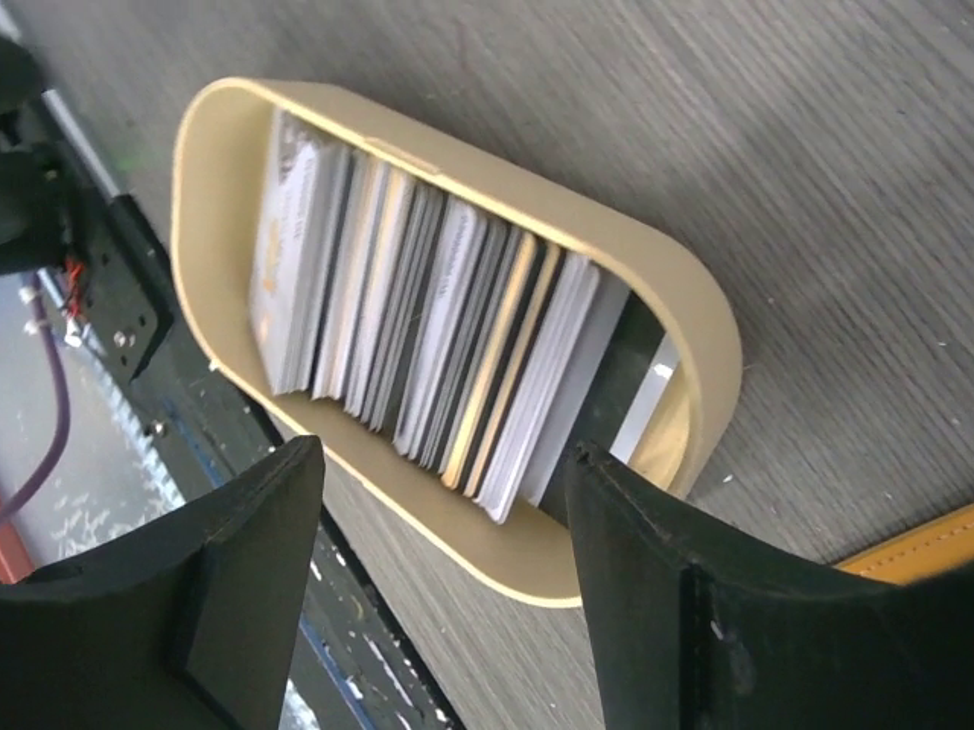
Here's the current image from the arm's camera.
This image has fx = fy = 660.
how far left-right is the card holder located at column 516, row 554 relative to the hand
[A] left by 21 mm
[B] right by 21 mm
B
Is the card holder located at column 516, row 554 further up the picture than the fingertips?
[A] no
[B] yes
A
